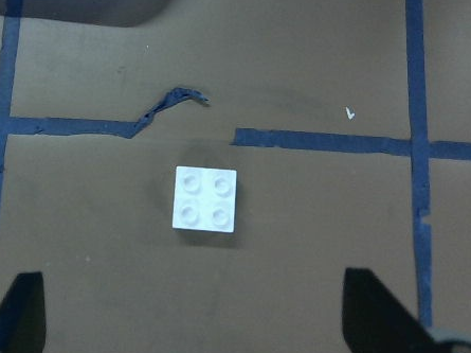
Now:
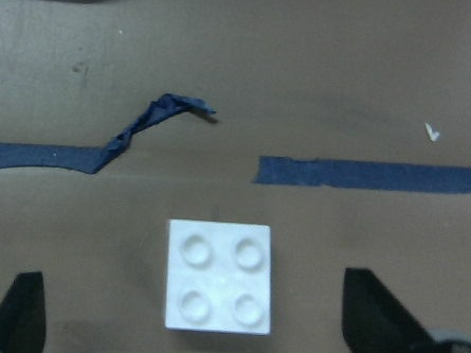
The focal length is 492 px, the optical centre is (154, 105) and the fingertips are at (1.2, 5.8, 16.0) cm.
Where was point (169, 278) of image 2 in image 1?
[175, 199]
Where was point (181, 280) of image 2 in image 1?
[182, 201]
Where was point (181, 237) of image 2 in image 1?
[182, 176]
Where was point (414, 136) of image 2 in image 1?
[337, 115]
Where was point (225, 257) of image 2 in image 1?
[208, 188]
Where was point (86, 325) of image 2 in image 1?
[125, 229]
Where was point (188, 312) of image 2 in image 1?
[185, 218]
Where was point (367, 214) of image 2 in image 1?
[303, 165]
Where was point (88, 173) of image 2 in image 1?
[126, 138]
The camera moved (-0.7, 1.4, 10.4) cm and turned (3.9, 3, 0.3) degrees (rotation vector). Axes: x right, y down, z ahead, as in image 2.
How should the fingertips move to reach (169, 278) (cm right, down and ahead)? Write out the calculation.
Match in image 1: (175, 199)
Lens distortion: small
Without the rotation = (175, 199) rotated by (-3.9, -3, -0.3) degrees = (150, 234)
Disparity in y = 234 - 278 = -44 px
Pixels from centre = 234 - 105 = 129 px
Depth = (focal length * move down - pixels from centre * move ahead) / disparity = (492 * 1.4 - 129 * 10.4) / (-44) = (688.8 - 1341.6) / (-44) = -652.8 / (-44) = 14.8 cm
Right of the camera = (x - centre x) * depth / focal length = (169 - 154) * 14.8 / 492 = 0.5 cm
Down from the camera = (y - centre y) * depth / focal length = (278 - 105) * 14.8 / 492 = 5.2 cm
From the fingertips = (right, down, depth) - fingertips = (0.5, 5.2, 14.8) - (1.2, 5.8, 16.0) = (-0.7, -0.6, -1.2) cm
Is that point where the fingertips would close? yes
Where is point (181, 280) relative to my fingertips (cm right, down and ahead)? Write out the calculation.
Match in image 1: (182, 201)
Lens distortion: small
Without the rotation = (182, 201) rotated by (-3.9, -3, -0.3) degrees = (157, 236)
Disparity in y = 236 - 280 = -44 px
Pixels from centre = 236 - 105 = 131 px
Depth = (focal length * move down - pixels from centre * move ahead) / disparity = (492 * 1.4 - 131 * 10.4) / (-44) = (688.8 - 1362.4) / (-44) = -673.6 / (-44) = 15.3 cm
Right of the camera = (x - centre x) * depth / focal length = (181 - 154) * 15.3 / 492 = 0.8 cm
Down from the camera = (y - centre y) * depth / focal length = (280 - 105) * 15.3 / 492 = 5.4 cm
From the fingertips = (right, down, depth) - fingertips = (0.8, 5.4, 15.3) - (1.2, 5.8, 16.0) = (-0.4, -0.4, -0.7) cm
Is that point where the fingertips would close? yes
